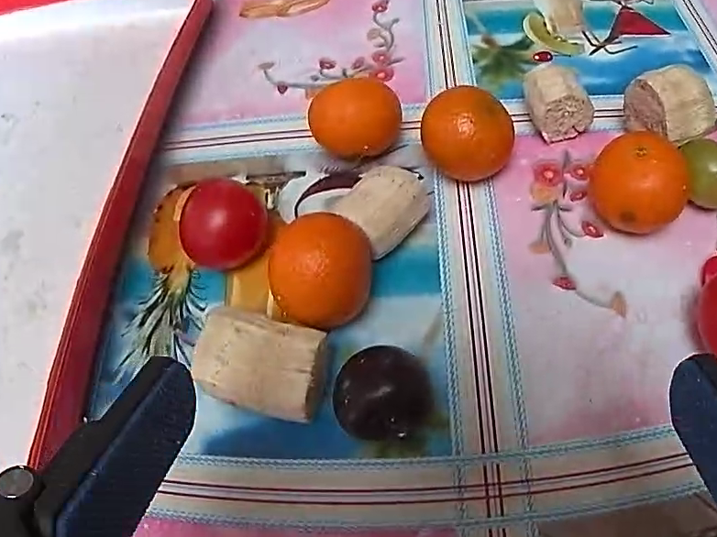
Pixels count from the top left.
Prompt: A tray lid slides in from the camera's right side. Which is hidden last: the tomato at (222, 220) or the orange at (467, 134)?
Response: the tomato

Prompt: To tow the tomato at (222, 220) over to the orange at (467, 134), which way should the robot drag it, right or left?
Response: right

